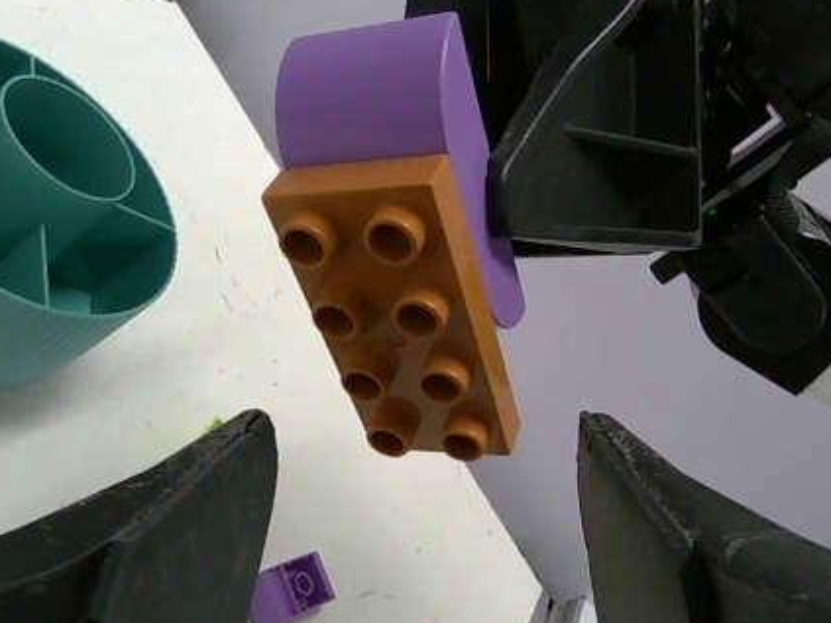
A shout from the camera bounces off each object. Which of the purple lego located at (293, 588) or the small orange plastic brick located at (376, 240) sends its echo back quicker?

the small orange plastic brick

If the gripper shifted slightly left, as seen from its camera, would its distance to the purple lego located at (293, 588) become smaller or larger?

smaller

